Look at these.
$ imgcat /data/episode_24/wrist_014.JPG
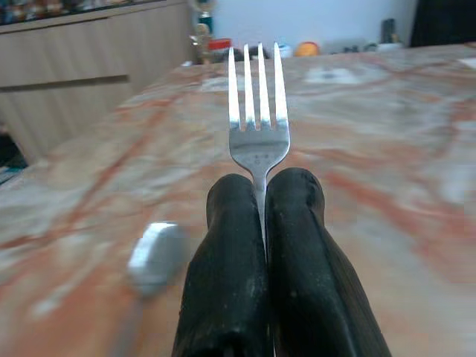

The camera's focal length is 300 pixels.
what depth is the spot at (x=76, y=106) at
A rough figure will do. 41in.
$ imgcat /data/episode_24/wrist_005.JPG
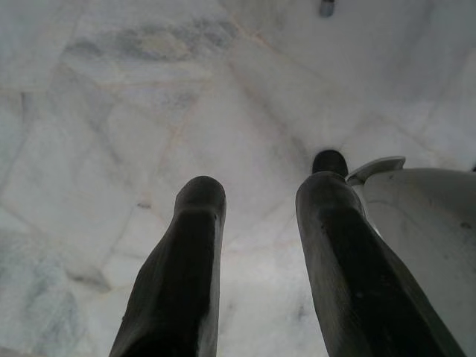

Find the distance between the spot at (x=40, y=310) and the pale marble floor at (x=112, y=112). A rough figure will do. 21in.
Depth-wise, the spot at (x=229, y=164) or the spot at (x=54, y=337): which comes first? The spot at (x=229, y=164).
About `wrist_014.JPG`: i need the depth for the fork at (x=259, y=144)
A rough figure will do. 5in.
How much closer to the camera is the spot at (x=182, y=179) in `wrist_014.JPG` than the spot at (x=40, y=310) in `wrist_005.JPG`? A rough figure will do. 17in.
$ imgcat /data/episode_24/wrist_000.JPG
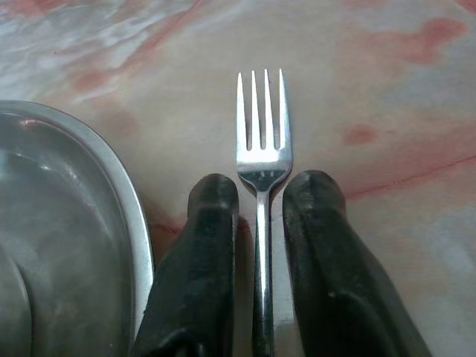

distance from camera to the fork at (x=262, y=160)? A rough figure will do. 5in.
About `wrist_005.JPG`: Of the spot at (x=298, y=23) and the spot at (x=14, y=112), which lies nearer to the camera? The spot at (x=298, y=23).
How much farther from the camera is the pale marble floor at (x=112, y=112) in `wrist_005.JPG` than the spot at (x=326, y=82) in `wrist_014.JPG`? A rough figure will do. 3in.
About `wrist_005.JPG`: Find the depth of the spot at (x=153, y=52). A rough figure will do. 25in.
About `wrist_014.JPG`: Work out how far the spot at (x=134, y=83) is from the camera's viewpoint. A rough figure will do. 37in.
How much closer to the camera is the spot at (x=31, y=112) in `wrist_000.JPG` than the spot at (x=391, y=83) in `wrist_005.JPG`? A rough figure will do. 18in.
